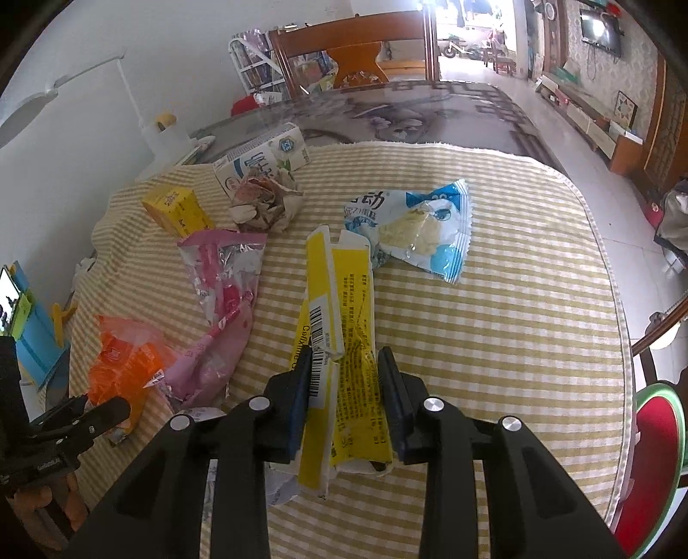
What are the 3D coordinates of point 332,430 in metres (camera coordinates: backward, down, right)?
(-0.085, 0.050, -0.004)

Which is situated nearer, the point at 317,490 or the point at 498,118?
the point at 317,490

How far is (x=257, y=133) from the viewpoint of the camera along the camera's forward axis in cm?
43.3

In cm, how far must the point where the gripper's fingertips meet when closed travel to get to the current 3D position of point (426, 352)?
5.3

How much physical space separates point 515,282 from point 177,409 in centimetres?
23.5

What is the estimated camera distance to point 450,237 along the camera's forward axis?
0.161 metres

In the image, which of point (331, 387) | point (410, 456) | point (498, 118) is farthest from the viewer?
point (498, 118)

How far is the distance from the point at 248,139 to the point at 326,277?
459mm

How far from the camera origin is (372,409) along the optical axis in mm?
96

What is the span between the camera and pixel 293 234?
23.2 cm

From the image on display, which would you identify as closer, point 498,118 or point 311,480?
point 311,480

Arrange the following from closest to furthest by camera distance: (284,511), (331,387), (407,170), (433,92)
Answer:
(331,387)
(284,511)
(407,170)
(433,92)

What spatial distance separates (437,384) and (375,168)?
22.0cm

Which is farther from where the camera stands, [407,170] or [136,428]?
[407,170]

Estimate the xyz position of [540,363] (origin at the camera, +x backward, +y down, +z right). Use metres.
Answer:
(-0.126, 0.045, 0.121)

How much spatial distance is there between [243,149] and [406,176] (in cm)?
18.8

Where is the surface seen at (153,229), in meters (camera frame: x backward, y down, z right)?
(-0.331, -0.096, -0.302)

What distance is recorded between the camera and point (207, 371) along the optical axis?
0.145m

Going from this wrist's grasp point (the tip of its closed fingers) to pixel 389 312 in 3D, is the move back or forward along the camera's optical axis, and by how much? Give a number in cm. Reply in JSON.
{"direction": "forward", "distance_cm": 4.1}

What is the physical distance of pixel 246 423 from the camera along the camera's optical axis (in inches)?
2.60

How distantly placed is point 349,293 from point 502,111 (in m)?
0.446

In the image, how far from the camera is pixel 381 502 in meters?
0.109

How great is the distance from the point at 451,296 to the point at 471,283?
0.019 metres

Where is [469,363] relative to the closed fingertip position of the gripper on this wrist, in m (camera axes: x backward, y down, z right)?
(-0.011, 0.007, 0.073)

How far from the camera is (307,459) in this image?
83mm

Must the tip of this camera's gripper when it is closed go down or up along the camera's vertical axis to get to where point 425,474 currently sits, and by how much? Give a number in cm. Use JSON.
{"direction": "down", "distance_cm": 6.3}

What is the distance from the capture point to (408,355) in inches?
6.00
